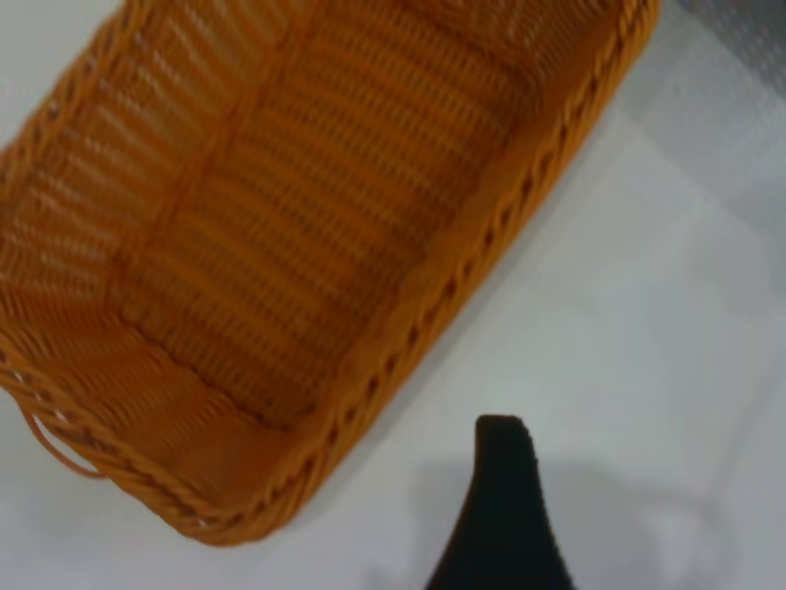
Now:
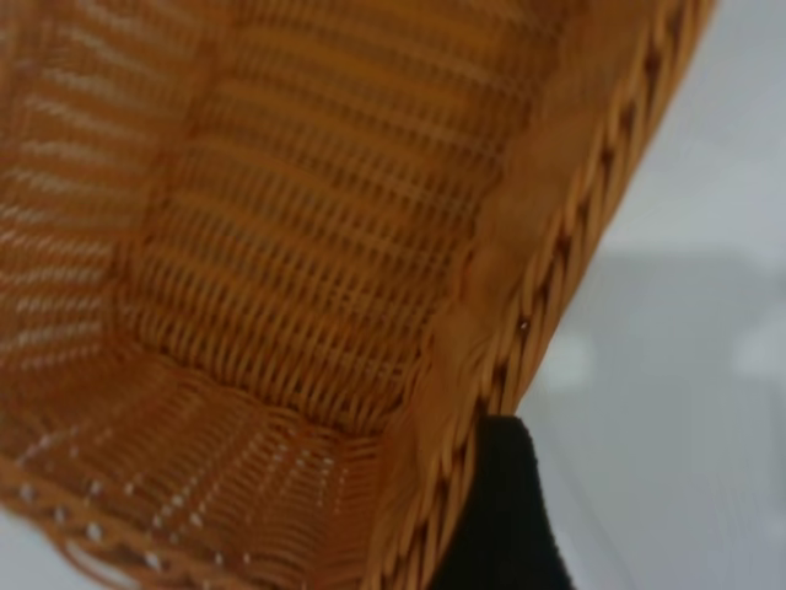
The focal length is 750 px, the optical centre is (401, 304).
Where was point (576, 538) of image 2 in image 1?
[425, 559]
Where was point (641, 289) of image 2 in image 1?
[515, 368]
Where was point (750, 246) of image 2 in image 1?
[599, 354]
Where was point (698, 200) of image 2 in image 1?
[568, 312]
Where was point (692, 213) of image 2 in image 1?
[562, 320]
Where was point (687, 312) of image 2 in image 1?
[545, 393]
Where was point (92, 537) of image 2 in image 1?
[60, 418]
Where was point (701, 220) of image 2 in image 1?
[568, 327]
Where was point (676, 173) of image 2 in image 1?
[556, 289]
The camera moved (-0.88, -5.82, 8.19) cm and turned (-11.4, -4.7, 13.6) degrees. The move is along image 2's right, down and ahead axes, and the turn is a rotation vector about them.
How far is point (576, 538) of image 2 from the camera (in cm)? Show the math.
Same point in image 1: (425, 559)
Lens distortion: small
Corrected for the turn = (425, 559) rotated by (11.4, 4.7, -13.6) degrees = (524, 385)
Shift in y = 385 - 538 = -153 px
Pixels from centre = 385 - 304 = 81 px
Depth = (focal length · move down - pixels from centre · move ahead) / shift = (750 · (-5.82) - 81 · 8.19) / (-153) = (-4365 - 663.39) / (-153) = -5028.39 / (-153) = 32.9 cm
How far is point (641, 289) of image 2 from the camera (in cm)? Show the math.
Same point in image 1: (515, 368)
Lens distortion: small
Corrected for the turn = (515, 368) rotated by (11.4, 4.7, -13.6) degrees = (574, 183)
Shift in y = 183 - 289 = -106 px
Pixels from centre = 183 - 304 = -121 px
Depth = (focal length · move down - pixels from centre · move ahead) / shift = (750 · (-5.82) - (-121) · 8.19) / (-106) = (-4365 - (-990.99)) / (-106) = -3374.01 / (-106) = 31.8 cm
